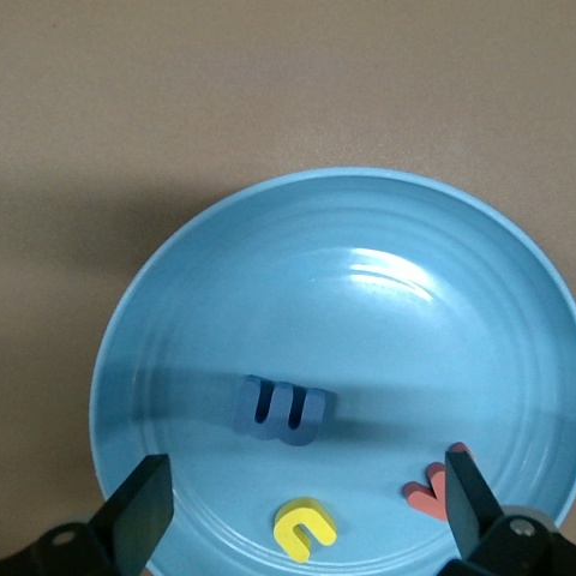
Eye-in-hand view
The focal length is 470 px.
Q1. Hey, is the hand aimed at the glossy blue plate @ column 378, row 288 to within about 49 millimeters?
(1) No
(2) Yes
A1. 1

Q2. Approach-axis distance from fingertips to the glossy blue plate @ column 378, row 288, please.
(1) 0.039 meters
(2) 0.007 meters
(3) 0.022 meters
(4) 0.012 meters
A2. 1

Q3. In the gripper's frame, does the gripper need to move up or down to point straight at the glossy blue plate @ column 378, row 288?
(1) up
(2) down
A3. 1

